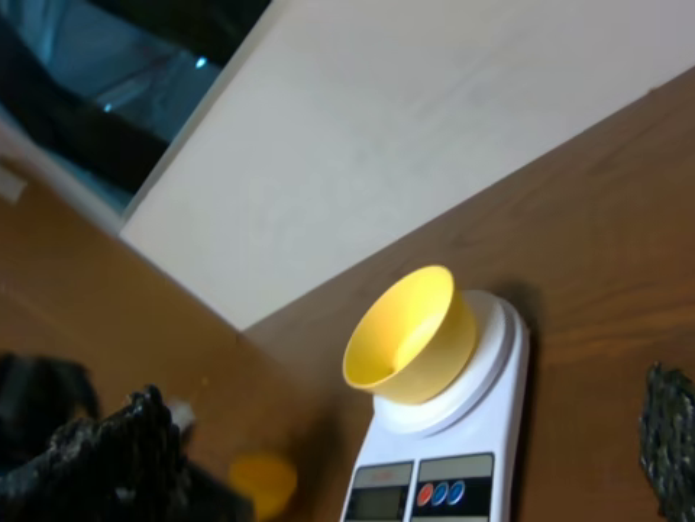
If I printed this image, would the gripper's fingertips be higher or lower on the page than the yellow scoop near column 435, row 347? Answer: lower
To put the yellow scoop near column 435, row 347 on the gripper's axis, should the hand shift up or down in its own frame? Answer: down
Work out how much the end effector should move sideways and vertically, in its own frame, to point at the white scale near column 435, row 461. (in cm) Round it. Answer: right by 3 cm, then down by 20 cm
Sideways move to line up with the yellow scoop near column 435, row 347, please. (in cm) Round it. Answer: right by 3 cm
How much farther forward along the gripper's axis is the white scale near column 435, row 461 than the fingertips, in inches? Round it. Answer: 7 in
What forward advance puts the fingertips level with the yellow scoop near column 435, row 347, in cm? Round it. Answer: 20 cm
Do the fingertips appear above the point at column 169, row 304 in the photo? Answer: no
